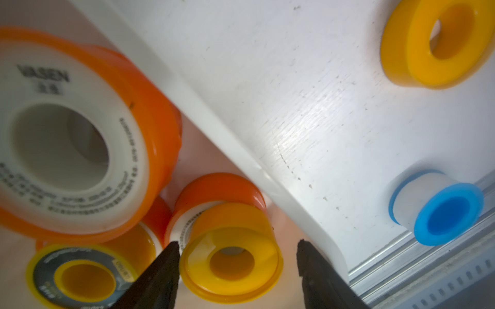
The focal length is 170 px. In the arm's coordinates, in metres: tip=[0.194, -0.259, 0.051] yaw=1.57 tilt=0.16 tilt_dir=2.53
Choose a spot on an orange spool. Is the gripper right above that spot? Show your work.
Orange spool: pixel (52, 211)
Where the gripper would land: (245, 250)
Gap right in the picture ≈ -0.078 m
Gap up in the picture ≈ 0.036 m
Picture right, in the arm's axes = (cos(yaw), sin(yaw)) = (cos(1.57), sin(1.57)) = (0.001, 1.000)
Picture up, in the arm's axes = (-sin(yaw), cos(yaw)) = (-1.000, 0.001)
Move = gap right × picture right + gap up × picture up = -0.078 × (0.001, 1.000) + 0.036 × (-1.000, 0.001) = (-0.036, -0.078) m
Goal = tip + move = (0.194, -0.259) + (-0.036, -0.078) = (0.158, -0.337) m
Length of the move = √((-0.036)² + (-0.078)²) = 0.086 m
Lined up (within 0.02 m)? 0.086 ≥ 0.02, so no
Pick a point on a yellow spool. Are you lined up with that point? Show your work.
Yellow spool: pixel (416, 65)
Where the gripper would land: (245, 250)
Gap right in the picture ≈ 0.100 m
Gap up in the picture ≈ 0.091 m
Picture right, in the arm's axes = (cos(yaw), sin(yaw)) = (cos(1.57), sin(1.57)) = (0.001, 1.000)
Picture up, in the arm's axes = (-sin(yaw), cos(yaw)) = (-1.000, 0.001)
Move = gap right × picture right + gap up × picture up = 0.100 × (0.001, 1.000) + 0.091 × (-1.000, 0.001) = (-0.091, 0.100) m
Goal = tip + move = (0.194, -0.259) + (-0.091, 0.100) = (0.103, -0.159) m
Length of the move = √((-0.091)² + 0.100²) = 0.135 m
Lined up (within 0.02 m)? 0.135 ≥ 0.02, so no
